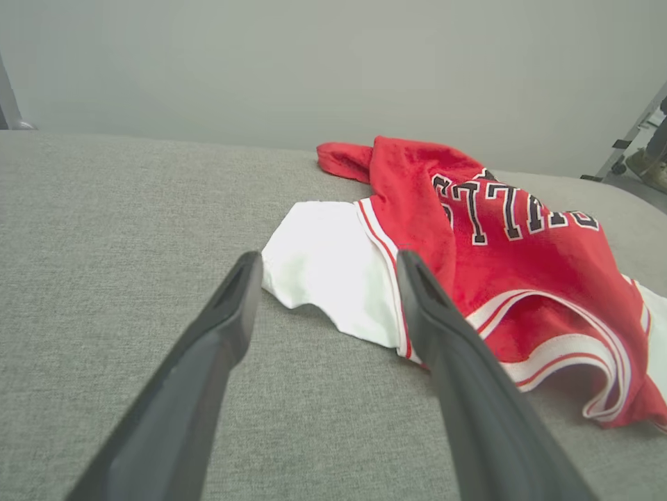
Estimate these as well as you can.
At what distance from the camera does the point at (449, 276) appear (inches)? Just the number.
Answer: 9.6
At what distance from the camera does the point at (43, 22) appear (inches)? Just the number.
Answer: 17.7
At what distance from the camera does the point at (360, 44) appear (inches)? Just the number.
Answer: 21.0
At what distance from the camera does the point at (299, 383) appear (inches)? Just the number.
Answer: 7.5
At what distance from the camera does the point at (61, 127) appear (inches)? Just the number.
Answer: 22.0
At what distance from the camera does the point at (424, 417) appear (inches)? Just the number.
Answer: 7.6
